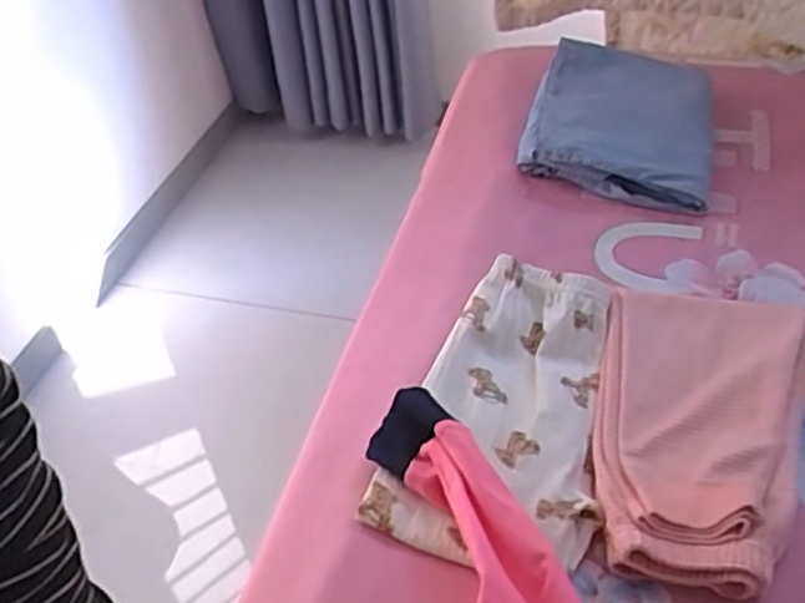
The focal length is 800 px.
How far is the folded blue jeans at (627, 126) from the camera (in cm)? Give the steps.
Edges: (531, 104), (713, 148)
Physical size ≈ 20.6 cm
Size in pixels = sqrt((713 - 531)^2 + (148 - 104)^2) = 187 px
Distance from the camera = focal length * physical size / size in pixels = 800 * 20.6 / 187 = 88.1 cm
